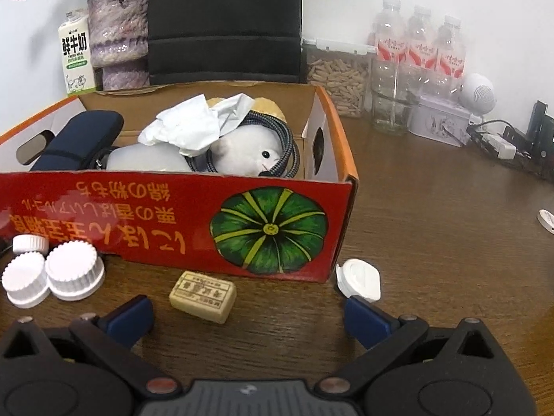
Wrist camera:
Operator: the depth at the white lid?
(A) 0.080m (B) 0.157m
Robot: (B) 0.157m
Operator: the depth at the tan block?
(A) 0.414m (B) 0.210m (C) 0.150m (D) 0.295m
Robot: (C) 0.150m
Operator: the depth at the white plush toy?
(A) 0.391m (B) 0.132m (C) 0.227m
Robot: (C) 0.227m
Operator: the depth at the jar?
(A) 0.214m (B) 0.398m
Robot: (B) 0.398m
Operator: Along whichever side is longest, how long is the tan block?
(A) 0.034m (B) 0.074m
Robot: (A) 0.034m
